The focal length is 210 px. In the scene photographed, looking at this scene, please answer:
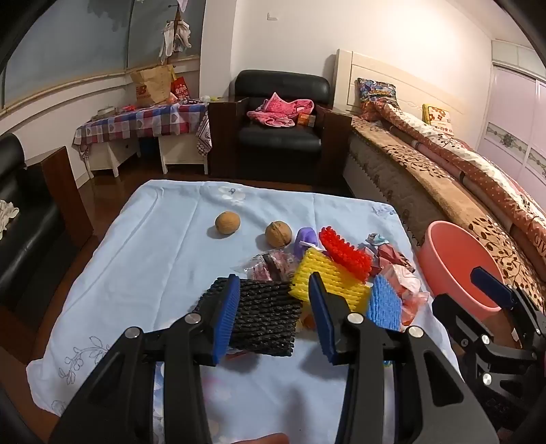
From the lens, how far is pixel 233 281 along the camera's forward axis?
0.112 meters

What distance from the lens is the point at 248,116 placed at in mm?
1333

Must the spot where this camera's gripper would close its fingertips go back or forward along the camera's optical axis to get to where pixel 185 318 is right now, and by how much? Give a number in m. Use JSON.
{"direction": "back", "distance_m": 0.057}

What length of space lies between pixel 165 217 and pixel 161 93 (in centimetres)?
164.4

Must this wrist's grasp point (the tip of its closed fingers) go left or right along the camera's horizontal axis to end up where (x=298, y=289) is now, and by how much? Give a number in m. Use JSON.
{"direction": "right", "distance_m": 0.021}

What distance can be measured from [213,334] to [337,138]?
136.3cm

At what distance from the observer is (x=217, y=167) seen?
54.08 inches

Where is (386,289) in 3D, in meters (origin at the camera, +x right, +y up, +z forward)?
(0.119, -0.068, 0.192)

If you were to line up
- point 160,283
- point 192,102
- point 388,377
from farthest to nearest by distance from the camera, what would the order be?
1. point 192,102
2. point 160,283
3. point 388,377

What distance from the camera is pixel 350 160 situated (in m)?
1.267

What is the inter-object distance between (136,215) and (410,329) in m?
0.385

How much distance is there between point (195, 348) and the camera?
0.063m

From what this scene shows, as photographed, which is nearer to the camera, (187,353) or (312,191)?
(187,353)

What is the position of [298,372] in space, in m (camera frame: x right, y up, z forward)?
(0.023, -0.139, 0.163)

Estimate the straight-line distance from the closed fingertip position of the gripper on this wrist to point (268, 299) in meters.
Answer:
0.058

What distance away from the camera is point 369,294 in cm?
19.8

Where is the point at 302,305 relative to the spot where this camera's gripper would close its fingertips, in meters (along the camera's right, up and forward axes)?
(0.026, -0.036, 0.046)

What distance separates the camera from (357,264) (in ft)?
0.620

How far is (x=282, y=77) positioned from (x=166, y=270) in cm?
175.4

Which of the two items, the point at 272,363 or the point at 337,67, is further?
the point at 337,67

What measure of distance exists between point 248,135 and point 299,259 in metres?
1.153

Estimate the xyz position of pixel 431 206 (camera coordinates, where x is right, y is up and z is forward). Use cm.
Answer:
(52.3, 6.2, 55.1)

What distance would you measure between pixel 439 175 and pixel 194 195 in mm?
855

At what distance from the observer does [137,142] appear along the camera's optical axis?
5.257ft

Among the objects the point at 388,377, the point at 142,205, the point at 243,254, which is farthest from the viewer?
the point at 142,205

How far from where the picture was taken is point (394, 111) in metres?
1.114

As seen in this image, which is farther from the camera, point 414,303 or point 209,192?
point 209,192
